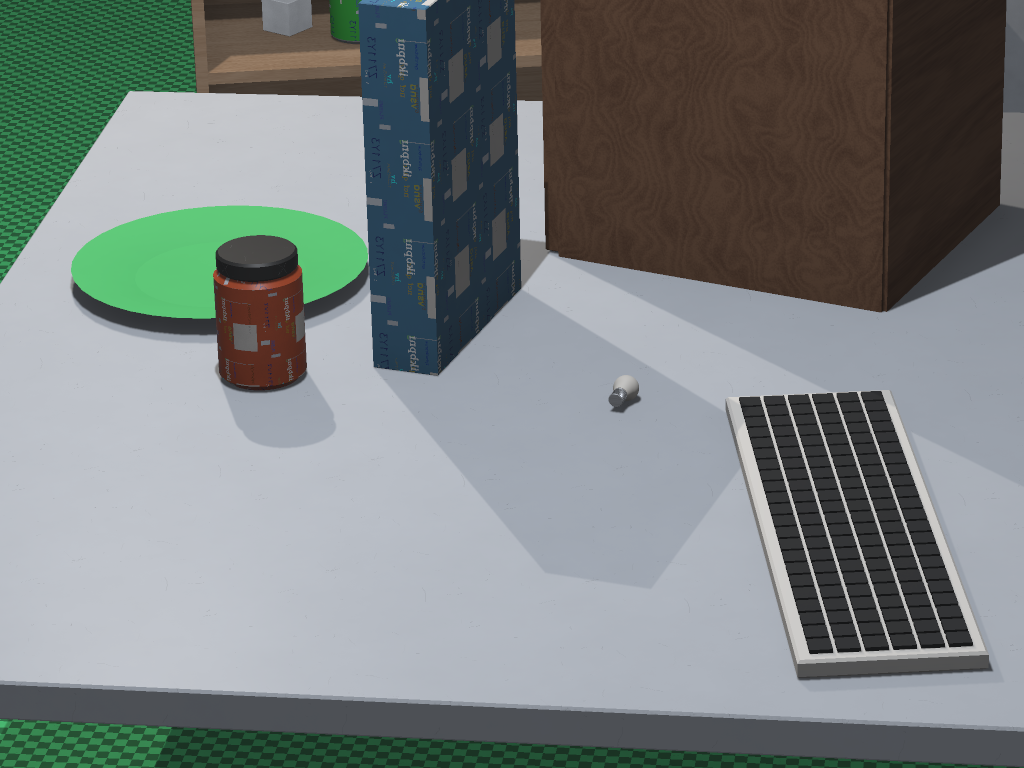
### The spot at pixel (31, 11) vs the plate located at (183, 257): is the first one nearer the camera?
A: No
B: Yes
A: No

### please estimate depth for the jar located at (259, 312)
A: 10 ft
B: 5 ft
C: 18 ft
A: 10 ft

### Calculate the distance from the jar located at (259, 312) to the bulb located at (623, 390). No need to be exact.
1 ft

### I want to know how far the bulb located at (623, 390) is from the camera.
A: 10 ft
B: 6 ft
A: 10 ft

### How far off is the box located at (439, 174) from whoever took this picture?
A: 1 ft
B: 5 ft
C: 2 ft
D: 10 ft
D: 10 ft

